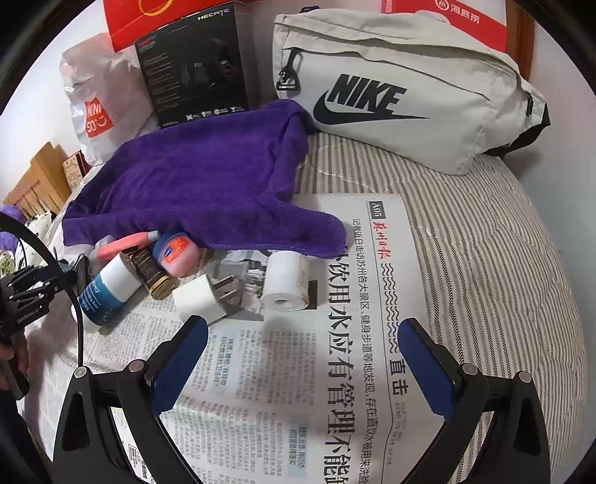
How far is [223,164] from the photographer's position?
0.841ft

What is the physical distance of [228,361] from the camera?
0.132 meters

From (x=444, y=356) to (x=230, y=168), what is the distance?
266 millimetres

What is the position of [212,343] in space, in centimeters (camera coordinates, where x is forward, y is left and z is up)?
(14.0, 6.2, -6.2)

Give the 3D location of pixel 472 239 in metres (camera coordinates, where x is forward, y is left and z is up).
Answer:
(0.178, -0.164, 0.013)

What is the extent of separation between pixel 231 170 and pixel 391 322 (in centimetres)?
22.8

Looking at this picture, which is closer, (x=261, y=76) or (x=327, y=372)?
(x=327, y=372)

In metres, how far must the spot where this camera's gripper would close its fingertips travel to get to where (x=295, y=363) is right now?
0.033

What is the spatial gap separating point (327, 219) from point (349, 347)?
8.9 centimetres

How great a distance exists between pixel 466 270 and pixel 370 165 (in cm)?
15.9

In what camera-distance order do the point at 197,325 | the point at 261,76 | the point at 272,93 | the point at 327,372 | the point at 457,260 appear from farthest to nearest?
1. the point at 272,93
2. the point at 261,76
3. the point at 457,260
4. the point at 327,372
5. the point at 197,325

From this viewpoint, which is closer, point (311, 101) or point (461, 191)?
point (461, 191)

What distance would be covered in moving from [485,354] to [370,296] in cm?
10.7

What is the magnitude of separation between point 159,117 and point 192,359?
0.494m

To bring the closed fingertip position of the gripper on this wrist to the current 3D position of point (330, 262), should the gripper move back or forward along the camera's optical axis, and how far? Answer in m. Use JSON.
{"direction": "forward", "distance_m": 0.042}

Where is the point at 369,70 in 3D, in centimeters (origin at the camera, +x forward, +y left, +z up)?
(19.3, -7.6, 21.1)

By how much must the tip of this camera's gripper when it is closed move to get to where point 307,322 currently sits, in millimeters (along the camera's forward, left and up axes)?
(17, -2, -9)

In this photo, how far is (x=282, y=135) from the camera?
259mm

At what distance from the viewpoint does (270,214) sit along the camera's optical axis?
157 mm

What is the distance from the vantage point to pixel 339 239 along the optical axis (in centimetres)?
16.5

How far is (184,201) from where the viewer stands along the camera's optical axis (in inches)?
8.73

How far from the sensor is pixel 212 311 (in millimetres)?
138

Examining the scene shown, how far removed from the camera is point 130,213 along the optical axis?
171 millimetres

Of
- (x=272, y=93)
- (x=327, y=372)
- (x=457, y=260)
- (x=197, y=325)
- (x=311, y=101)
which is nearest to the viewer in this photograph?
(x=197, y=325)

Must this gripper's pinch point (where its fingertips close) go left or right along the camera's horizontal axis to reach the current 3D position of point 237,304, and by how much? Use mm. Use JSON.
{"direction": "left", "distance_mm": 48}

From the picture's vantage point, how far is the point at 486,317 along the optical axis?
0.439 feet

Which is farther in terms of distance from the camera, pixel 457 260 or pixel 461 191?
pixel 461 191
